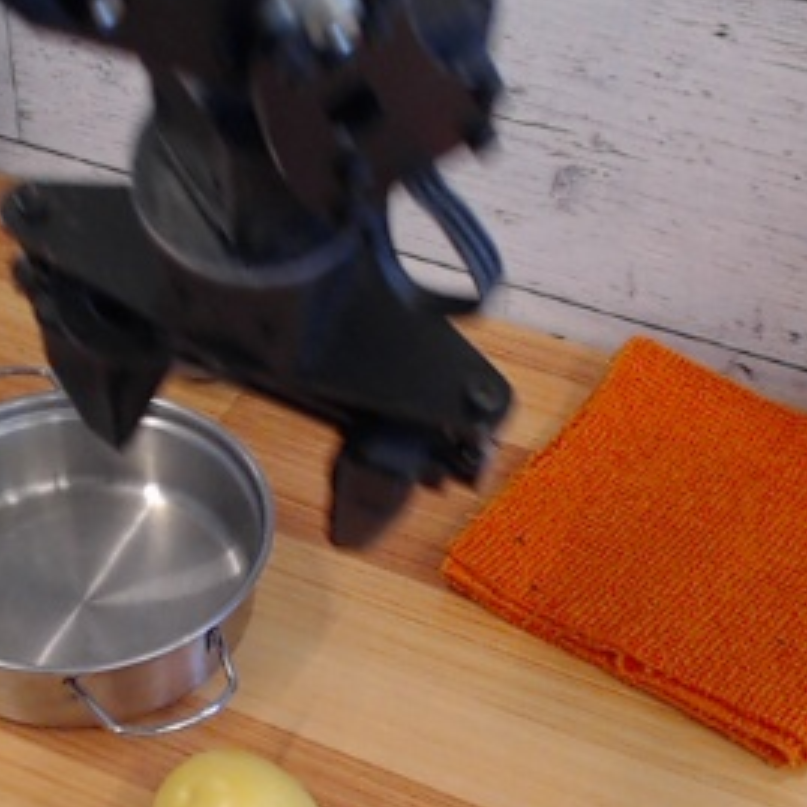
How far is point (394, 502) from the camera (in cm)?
34.9
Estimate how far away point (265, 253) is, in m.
0.28
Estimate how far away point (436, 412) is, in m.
0.33
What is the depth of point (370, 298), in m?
0.33
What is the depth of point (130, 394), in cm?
38.1
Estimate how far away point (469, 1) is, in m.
0.26
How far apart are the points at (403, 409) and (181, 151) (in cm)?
6.9
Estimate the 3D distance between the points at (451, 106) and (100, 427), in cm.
14.2
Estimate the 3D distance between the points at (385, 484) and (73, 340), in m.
0.07
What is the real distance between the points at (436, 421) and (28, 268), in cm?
8.8
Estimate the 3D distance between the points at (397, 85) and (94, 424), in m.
0.15
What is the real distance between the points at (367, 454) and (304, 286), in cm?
5.1
